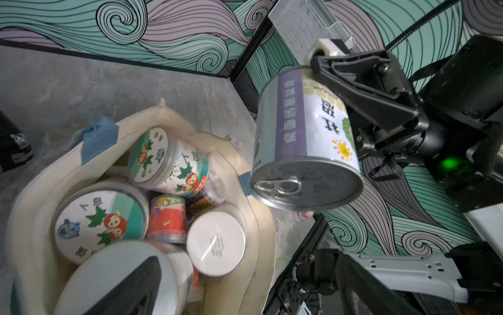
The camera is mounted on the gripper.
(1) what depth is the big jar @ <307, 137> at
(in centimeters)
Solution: 10.6 centimeters
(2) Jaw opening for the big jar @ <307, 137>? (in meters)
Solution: 0.065 meters
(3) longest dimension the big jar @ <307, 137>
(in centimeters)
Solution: 11.0 centimeters
